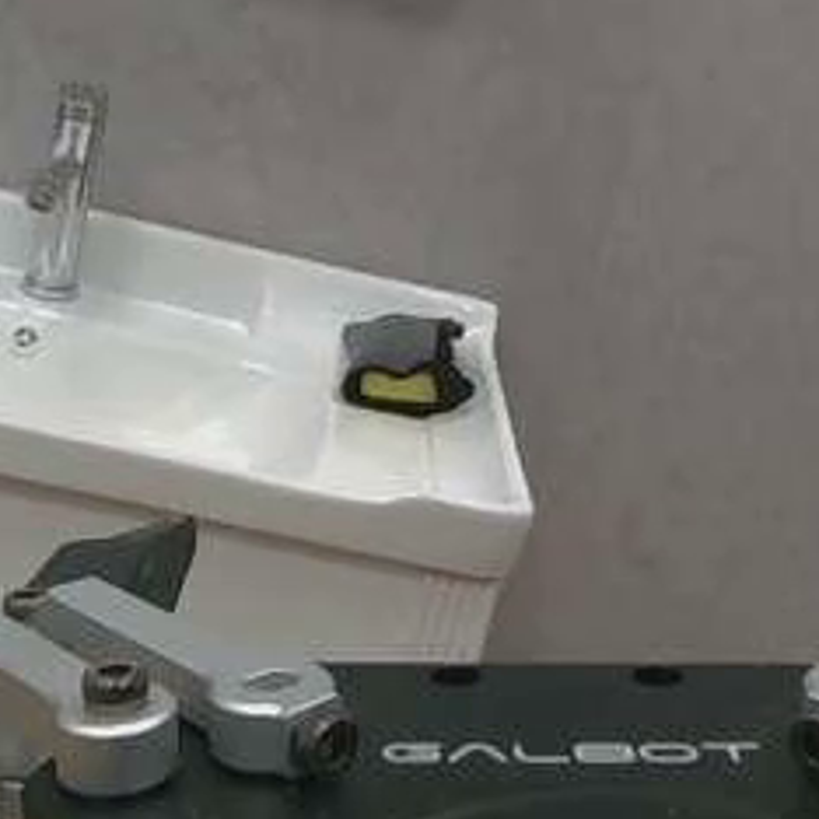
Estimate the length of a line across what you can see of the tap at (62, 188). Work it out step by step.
True size ≈ 19.5 cm
Opposite edges: (44, 299), (79, 85)
Size in pixels = √((79 − 44)² + (299 − 85)²) = 217 px
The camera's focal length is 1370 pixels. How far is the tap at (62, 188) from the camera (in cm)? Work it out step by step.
Depth = focal length × true size ÷ size in pixels = 1370 × 19.5 ÷ 217 = 123.1 cm
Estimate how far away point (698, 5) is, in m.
1.27
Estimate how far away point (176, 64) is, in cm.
125.6
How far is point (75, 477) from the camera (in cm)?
83.3
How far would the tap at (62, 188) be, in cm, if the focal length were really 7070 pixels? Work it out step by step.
Depth = focal length × true size ÷ size in pixels = 7070 × 19.5 ÷ 217 = 635.3 cm
